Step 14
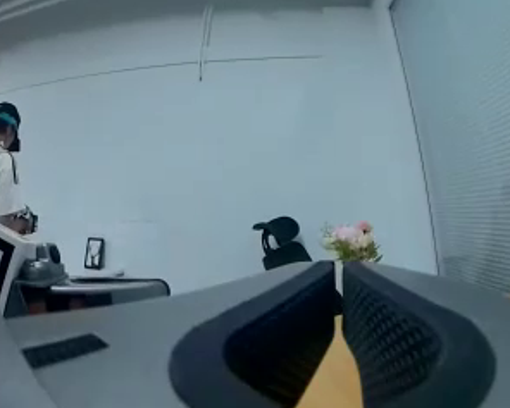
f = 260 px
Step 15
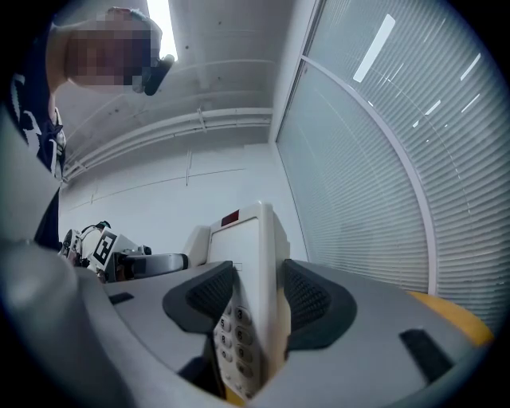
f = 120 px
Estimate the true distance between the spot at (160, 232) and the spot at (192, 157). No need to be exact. 128cm
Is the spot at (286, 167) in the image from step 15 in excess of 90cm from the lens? yep
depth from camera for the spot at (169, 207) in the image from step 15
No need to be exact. 153cm
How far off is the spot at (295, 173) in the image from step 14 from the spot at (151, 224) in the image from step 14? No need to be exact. 102cm
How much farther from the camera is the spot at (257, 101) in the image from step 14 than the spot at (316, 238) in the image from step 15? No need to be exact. 69cm
